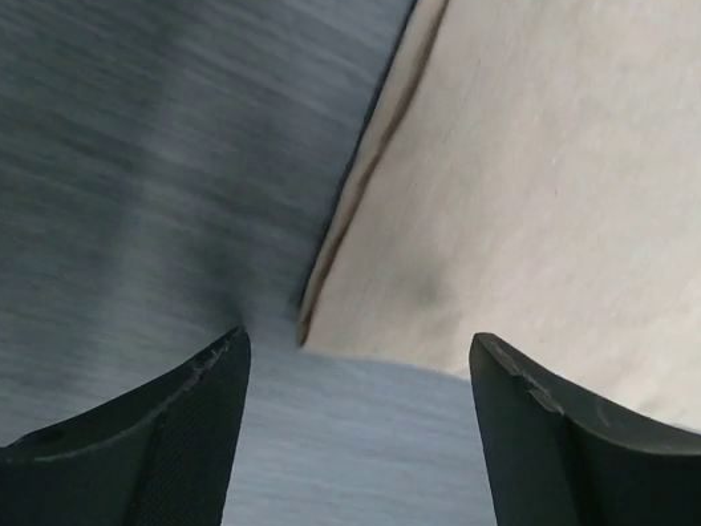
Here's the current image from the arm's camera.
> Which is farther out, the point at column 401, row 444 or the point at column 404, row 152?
The point at column 401, row 444.
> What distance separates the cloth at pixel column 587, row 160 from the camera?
Approximately 160 millimeters.
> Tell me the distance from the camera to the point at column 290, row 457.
Approximately 171 millimeters.
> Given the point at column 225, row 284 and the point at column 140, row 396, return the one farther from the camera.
The point at column 225, row 284.
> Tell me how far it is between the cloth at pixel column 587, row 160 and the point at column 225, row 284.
Approximately 116 millimeters.
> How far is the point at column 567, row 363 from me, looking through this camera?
Approximately 187 millimeters.
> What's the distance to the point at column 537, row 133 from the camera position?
Approximately 153 millimeters.
